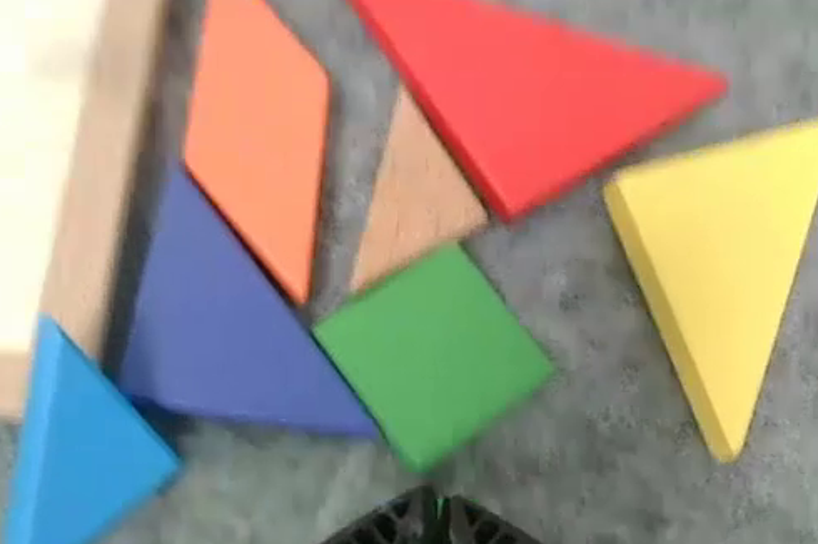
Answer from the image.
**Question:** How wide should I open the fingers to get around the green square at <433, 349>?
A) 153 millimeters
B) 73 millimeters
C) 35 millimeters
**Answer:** C

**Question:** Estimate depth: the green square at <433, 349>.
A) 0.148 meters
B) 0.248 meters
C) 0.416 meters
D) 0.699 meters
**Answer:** A

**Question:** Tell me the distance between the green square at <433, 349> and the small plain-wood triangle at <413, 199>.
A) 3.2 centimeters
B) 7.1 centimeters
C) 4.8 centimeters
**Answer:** A

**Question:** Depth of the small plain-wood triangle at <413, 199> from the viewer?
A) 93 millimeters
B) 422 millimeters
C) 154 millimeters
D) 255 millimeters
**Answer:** C

